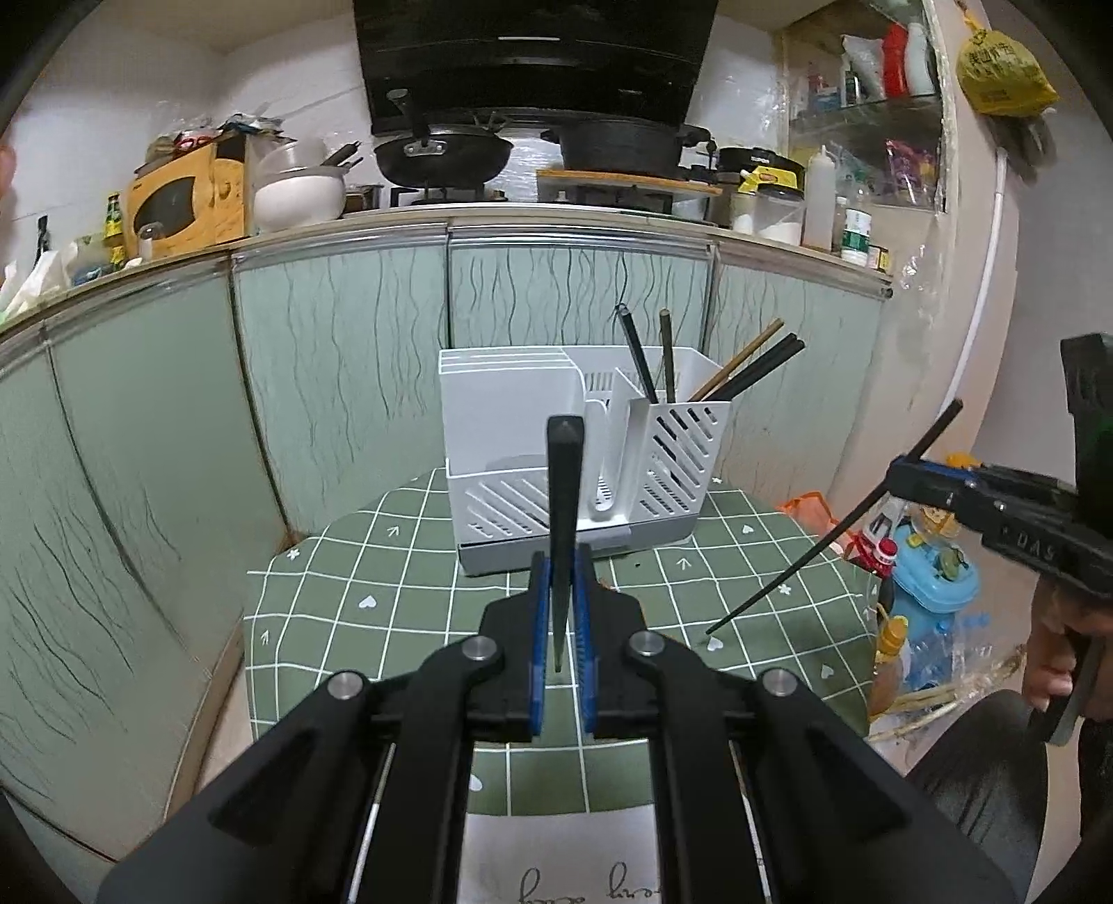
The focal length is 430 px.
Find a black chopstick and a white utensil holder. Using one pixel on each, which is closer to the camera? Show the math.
Black chopstick: at (631, 327), depth ~ 26.5 cm
White utensil holder: at (647, 456), depth ~ 34.9 cm
Depths: 26.5 < 34.9
Closer to the camera: black chopstick
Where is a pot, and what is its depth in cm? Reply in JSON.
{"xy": [597, 145], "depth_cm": 73.0}
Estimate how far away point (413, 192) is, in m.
0.824
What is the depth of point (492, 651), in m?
0.073
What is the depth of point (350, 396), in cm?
74.0
